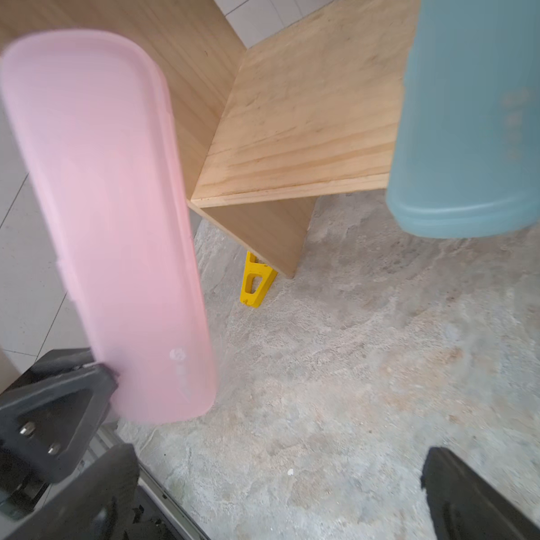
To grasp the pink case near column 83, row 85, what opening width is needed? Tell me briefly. Something like 8.0 cm.
